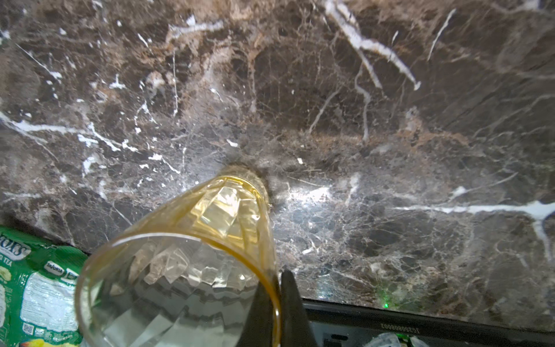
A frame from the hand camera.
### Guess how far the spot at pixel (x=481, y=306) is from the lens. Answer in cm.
17.2 cm or so.

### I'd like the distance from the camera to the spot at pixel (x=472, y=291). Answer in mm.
Estimated at 169 mm.

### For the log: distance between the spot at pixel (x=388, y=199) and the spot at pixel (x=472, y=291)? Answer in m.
0.111 m or so.

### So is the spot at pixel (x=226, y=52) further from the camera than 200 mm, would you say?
no

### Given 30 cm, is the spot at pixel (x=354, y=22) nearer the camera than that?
yes

